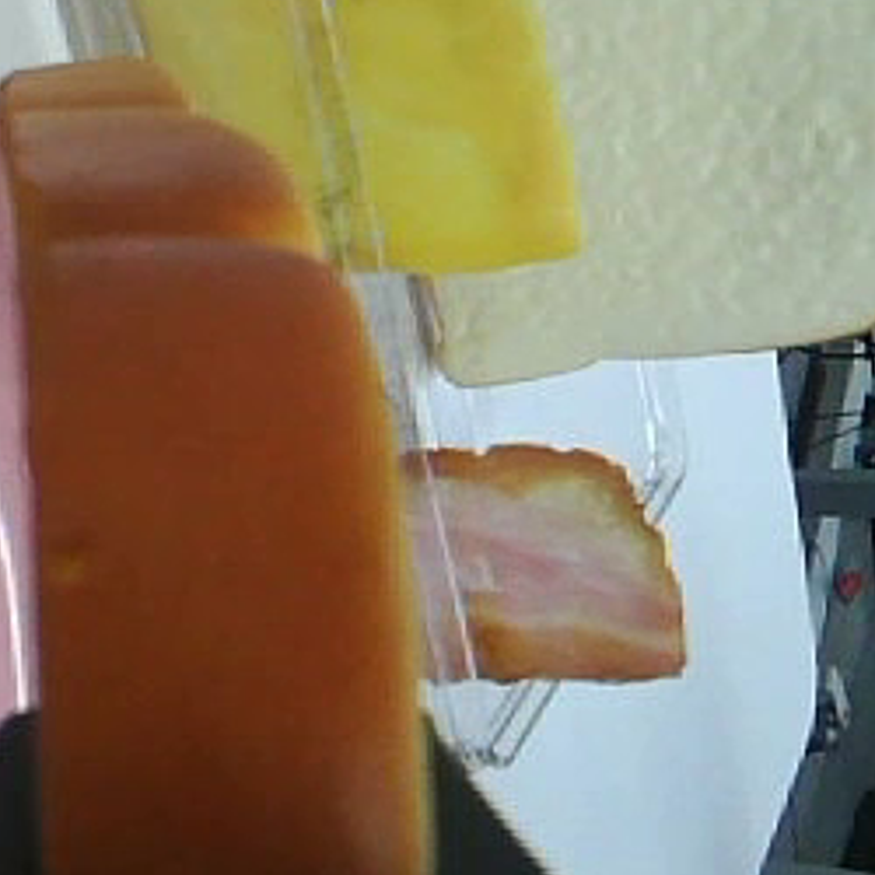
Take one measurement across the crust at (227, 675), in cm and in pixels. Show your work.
True size ≈ 1.8 cm
Endpoints: (41, 684), (415, 666)
Size in pixels = sqrt((415 - 41)^2 + (684 - 666)^2) = 374 px
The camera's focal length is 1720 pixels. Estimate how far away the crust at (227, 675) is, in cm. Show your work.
Distance = focal length * true size / size in pixels = 1720 * 1.8 / 374 = 8.3 cm
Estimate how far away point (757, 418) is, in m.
0.662
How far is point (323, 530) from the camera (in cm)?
8.3
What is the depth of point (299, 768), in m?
0.080
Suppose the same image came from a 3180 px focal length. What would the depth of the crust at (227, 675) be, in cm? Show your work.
Distance = focal length * true size / size in pixels = 3180 * 1.8 / 374 = 15.3 cm
